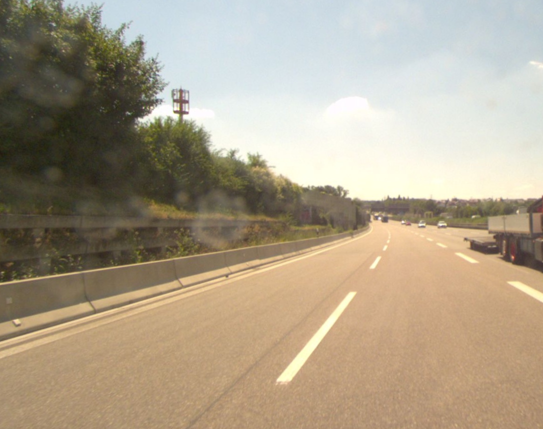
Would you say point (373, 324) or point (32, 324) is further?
point (32, 324)

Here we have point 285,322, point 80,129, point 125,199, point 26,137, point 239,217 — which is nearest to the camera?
point 285,322

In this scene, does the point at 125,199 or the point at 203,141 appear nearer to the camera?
the point at 125,199

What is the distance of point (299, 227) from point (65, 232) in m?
24.8

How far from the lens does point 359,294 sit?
1067cm

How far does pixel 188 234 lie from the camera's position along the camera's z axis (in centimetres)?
1732

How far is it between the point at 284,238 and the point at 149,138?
32.7 ft

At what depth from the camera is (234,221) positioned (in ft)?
71.0

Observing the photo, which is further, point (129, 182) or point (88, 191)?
point (129, 182)

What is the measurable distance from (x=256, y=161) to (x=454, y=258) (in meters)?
15.7

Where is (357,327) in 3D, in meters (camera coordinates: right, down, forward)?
(1.45, 1.85, 7.27)

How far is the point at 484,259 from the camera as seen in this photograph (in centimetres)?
1814

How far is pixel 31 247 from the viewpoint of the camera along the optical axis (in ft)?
35.7

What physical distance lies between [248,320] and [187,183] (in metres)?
12.7

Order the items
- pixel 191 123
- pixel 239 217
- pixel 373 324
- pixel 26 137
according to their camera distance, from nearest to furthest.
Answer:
pixel 373 324
pixel 26 137
pixel 191 123
pixel 239 217

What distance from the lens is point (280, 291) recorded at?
12.1 m

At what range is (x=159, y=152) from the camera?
15.9m

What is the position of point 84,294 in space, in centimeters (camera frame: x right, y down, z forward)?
(-336, 157, 1001)

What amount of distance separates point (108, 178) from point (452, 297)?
1125 centimetres

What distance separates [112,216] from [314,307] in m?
6.61

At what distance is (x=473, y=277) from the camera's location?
1259 centimetres

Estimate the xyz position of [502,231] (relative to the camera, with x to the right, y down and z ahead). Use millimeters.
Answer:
(8650, 598, 15448)

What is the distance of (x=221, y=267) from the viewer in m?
16.3
